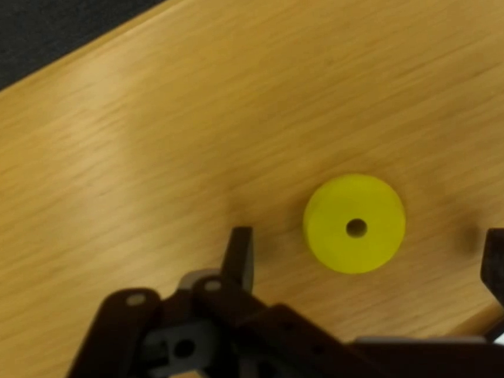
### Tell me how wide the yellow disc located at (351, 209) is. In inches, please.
It measures about 1.4 in.

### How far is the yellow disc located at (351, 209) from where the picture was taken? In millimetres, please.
I'd say 147 mm.

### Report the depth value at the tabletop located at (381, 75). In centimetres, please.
14.8 cm, roughly.

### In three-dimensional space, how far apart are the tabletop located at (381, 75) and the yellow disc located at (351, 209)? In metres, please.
~0.047 m

